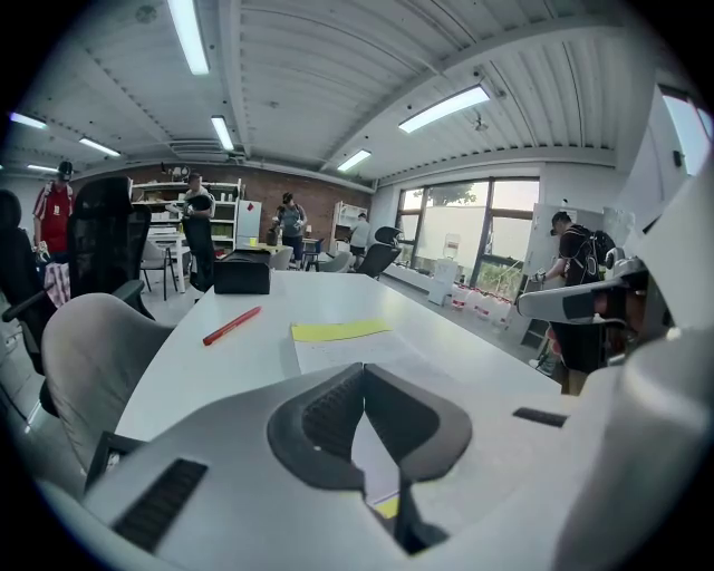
- Could you estimate how far the book located at [340, 336] is from the camera? No need to be exact.
- 0.3 meters
- Would you say point [276, 161] is behind point [507, 201], depth-wise, from the camera's view? Write 1 for yes and 0 for no.
- 1
- Of point [254, 380] and point [204, 276], which has the smaller depth?
- point [254, 380]
- Looking at this photo, what's the depth of point [392, 203]? No need to be exact.
- 4.3 meters
- From the camera's point of view, is point [403, 146] more than 1.1 meters away? Write 1 for yes and 0 for no.
- 1
- Quick one: depth of point [446, 157]? No need to be exact.
- 2.7 meters
- Calculate the distance from point [392, 203] to the book located at [340, 336]. No need to be exact.
- 4.7 meters
